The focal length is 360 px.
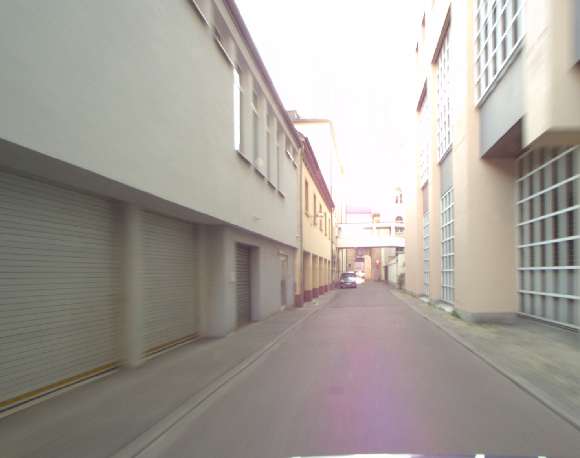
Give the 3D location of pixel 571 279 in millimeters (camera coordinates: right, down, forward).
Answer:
(5807, 980, 6353)

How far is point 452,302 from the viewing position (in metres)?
12.1

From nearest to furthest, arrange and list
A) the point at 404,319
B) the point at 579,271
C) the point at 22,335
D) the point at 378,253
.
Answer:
1. the point at 22,335
2. the point at 579,271
3. the point at 404,319
4. the point at 378,253

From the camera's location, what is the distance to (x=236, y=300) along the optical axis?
1042cm

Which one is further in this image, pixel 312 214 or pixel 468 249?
pixel 312 214

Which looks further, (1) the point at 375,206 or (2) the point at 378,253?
(1) the point at 375,206

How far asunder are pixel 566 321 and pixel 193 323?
8.16 meters

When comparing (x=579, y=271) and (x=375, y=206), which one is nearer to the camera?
(x=579, y=271)

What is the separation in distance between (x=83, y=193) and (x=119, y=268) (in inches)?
59.7

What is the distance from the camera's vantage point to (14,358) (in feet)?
14.8

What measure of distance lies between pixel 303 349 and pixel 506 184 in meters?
7.00

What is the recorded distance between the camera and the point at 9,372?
4.45 metres

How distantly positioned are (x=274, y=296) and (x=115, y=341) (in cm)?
737

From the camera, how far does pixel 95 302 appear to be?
19.4ft

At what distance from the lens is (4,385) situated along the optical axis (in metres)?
4.38

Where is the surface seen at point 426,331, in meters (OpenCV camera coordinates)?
(3.75, 2.76, 8.99)

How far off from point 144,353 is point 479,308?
802 cm

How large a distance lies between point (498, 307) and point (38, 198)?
9.78 meters

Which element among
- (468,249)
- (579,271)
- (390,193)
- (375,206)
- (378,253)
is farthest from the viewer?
(375,206)

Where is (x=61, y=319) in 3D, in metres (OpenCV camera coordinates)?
(-2.83, 1.19, 5.12)

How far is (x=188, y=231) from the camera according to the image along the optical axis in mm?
8721

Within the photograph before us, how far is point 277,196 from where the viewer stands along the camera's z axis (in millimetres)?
13318

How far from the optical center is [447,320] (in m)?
10.5
